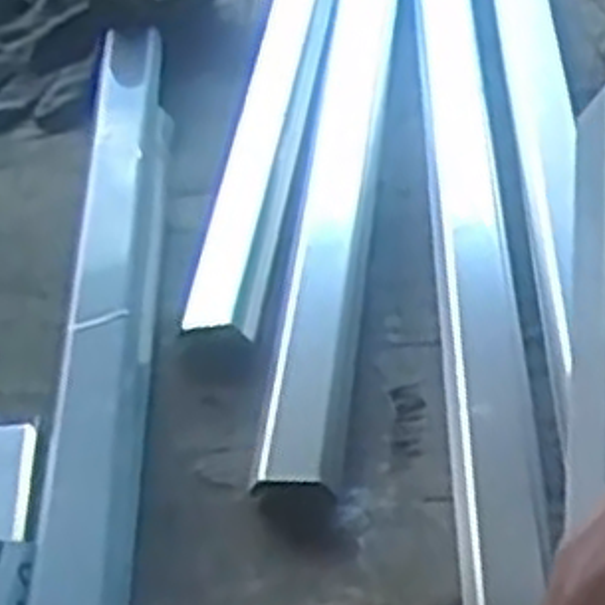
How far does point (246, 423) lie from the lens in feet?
2.291

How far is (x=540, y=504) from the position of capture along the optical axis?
63.1 cm

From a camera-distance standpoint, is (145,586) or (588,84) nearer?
(145,586)

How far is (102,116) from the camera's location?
0.917 m

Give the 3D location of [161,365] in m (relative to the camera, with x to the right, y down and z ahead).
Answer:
(-0.075, 0.034, 0.724)

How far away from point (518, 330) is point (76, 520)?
255mm

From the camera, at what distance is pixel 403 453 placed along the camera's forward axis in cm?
67.1

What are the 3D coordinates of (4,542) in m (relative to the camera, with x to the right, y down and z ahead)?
(-0.138, 0.112, 0.631)

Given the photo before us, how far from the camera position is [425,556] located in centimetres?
61.8

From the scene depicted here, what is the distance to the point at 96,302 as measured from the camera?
0.742 metres

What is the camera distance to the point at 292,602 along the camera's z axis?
0.606m

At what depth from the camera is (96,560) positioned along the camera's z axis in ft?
2.066

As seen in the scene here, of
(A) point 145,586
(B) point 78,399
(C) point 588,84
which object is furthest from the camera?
(C) point 588,84

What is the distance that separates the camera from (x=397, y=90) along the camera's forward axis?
87.3cm

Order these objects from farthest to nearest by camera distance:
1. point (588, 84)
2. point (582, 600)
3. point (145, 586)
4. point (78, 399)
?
point (588, 84) → point (78, 399) → point (145, 586) → point (582, 600)

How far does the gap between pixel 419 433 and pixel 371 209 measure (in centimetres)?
18.6

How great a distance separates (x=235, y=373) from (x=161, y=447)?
0.196 feet

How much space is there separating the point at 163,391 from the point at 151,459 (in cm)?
4.3

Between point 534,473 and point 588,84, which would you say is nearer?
point 534,473

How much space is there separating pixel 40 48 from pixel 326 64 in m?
0.206

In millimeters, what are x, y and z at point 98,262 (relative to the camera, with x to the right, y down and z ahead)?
(-114, -22, 761)

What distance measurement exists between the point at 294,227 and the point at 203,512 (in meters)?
0.218

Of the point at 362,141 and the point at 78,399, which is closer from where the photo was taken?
the point at 78,399
